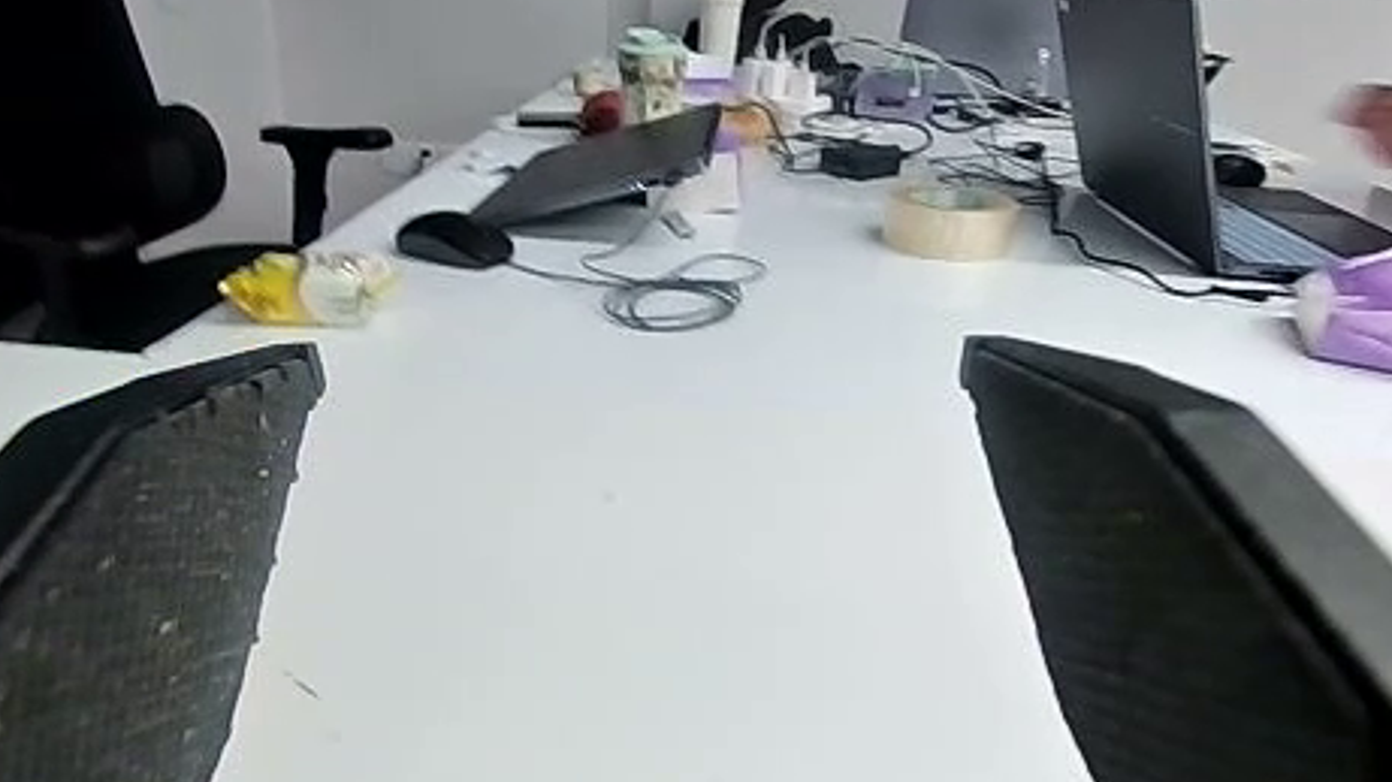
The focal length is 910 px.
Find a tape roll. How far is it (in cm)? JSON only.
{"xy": [940, 224], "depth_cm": 77.7}
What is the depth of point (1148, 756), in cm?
6.7
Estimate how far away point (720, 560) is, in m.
0.391
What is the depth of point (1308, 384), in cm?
57.7
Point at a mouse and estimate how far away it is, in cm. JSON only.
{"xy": [445, 240], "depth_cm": 73.4}
